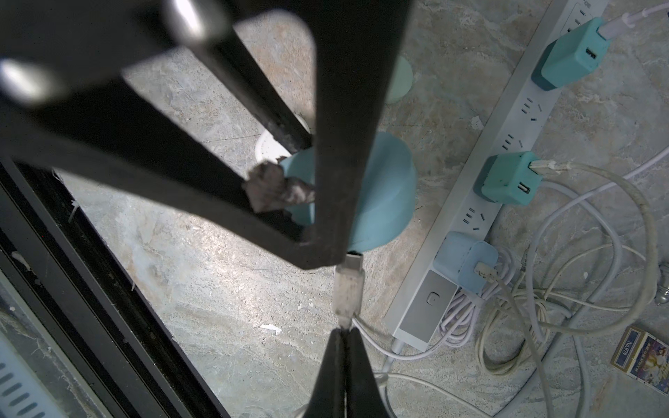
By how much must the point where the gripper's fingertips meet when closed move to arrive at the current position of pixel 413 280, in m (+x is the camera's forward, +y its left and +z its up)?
(0.162, -0.079, -0.025)

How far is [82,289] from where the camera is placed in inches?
8.71

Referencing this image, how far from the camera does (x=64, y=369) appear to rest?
22.1 cm

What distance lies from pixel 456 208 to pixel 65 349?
1.315 ft

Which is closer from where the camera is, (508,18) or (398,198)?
(398,198)

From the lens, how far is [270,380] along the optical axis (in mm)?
259

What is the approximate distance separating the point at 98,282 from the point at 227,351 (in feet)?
0.45

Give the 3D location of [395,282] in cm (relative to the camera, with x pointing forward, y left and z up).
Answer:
(27.4, -6.5, -8.2)

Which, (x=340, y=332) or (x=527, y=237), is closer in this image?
(x=340, y=332)

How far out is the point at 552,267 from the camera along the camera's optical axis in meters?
0.31

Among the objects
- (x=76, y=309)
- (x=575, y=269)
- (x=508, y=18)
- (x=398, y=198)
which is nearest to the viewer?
(x=398, y=198)

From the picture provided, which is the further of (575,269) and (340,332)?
(575,269)

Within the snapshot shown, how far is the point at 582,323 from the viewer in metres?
0.33

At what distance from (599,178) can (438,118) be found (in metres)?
0.25

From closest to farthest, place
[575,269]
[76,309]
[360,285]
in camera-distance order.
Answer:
[360,285]
[76,309]
[575,269]

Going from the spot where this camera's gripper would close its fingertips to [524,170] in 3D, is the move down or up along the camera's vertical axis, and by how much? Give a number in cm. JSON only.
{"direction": "up", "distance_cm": 8.0}

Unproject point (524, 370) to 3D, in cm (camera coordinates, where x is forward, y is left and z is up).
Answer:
(31.6, -24.7, -20.6)

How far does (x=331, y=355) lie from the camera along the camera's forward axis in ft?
0.26

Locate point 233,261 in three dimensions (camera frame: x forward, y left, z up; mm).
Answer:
(245, 111, -54)

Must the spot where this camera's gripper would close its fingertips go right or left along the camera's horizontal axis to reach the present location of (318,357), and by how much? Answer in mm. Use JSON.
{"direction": "left", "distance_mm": 25}

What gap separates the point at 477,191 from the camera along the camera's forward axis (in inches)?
9.67

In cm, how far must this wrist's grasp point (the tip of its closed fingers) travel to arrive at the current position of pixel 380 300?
19.0

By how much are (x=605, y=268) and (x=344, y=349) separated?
0.44 meters

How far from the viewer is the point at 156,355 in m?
0.24

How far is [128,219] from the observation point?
0.23m

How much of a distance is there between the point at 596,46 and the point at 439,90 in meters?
0.13

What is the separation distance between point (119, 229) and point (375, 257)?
25.9 cm
